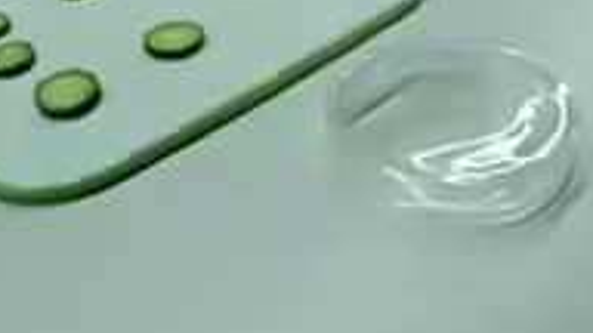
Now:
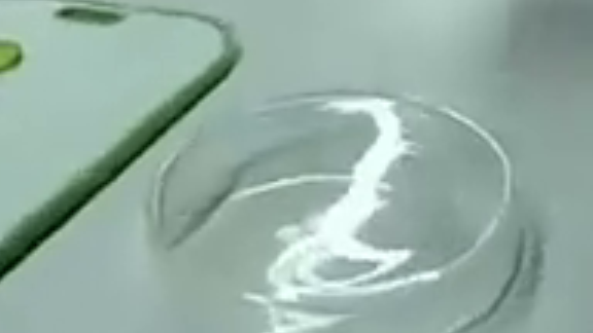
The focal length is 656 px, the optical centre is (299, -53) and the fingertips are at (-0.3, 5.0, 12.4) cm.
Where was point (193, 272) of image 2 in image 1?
[353, 147]
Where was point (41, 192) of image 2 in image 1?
[259, 76]
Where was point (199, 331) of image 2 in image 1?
[349, 189]
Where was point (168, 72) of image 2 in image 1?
[369, 0]
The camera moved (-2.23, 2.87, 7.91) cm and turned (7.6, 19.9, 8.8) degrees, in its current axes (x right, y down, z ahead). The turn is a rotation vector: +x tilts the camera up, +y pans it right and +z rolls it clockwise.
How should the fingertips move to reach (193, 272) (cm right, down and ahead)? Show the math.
Match in image 1: (353, 147)
Lens distortion: too large to triangulate
Estimated depth ~ 16.9 cm
Right of the camera ~ -3.0 cm
Down from the camera ~ 9.3 cm
Offset = (right, down, depth) - fingertips = (-3.0, 9.3, 16.9) - (-0.3, 5.0, 12.4) = (-2.7, 4.3, 4.5) cm
Is that point where the fingertips would close? no
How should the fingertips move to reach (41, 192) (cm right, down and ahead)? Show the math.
Match in image 1: (259, 76)
Lens distortion: too large to triangulate
Estimated depth ~ 19.6 cm
Right of the camera ~ -8.6 cm
Down from the camera ~ 8.2 cm
Offset = (right, down, depth) - fingertips = (-8.6, 8.2, 19.6) - (-0.3, 5.0, 12.4) = (-8.3, 3.2, 7.2) cm
Is that point where the fingertips would close? no
